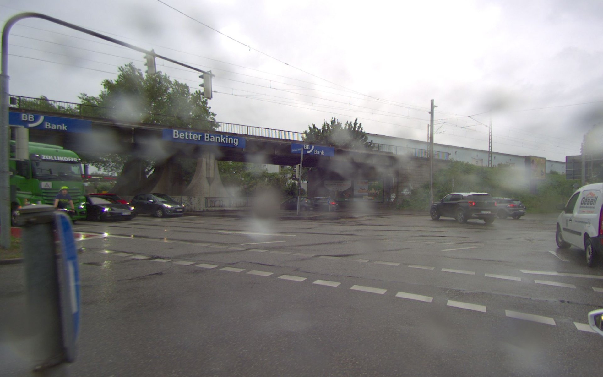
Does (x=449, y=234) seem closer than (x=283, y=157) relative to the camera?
Yes

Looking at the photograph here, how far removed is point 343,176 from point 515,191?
19.8m

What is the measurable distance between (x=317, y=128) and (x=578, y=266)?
54490 millimetres

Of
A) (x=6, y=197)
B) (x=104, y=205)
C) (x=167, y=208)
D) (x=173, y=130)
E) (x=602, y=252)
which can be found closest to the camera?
(x=602, y=252)

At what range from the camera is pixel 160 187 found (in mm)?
27403

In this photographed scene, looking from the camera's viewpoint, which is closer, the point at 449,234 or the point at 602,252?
the point at 602,252

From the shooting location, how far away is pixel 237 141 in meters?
26.8

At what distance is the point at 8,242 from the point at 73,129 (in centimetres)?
1600

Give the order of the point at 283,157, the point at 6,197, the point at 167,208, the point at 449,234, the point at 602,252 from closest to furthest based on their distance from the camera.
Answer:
the point at 602,252
the point at 6,197
the point at 449,234
the point at 167,208
the point at 283,157

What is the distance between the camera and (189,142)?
26.1 metres

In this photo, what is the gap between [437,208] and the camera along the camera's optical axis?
18.9 meters

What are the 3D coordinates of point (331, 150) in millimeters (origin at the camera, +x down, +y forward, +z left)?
(-3983, 31921, -2817)

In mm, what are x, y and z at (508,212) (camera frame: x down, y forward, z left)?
(1435, 21124, -13972)

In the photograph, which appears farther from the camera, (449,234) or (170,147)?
(170,147)

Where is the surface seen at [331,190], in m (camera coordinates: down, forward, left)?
(-0.02, 39.65, -3.58)

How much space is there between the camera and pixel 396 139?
242 feet

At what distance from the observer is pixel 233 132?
2807 cm

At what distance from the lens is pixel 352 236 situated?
10.9m

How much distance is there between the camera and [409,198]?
37.1 m

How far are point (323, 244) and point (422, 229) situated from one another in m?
5.66

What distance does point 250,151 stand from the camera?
107ft

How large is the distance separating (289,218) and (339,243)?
10025 mm

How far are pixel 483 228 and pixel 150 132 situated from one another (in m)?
23.8
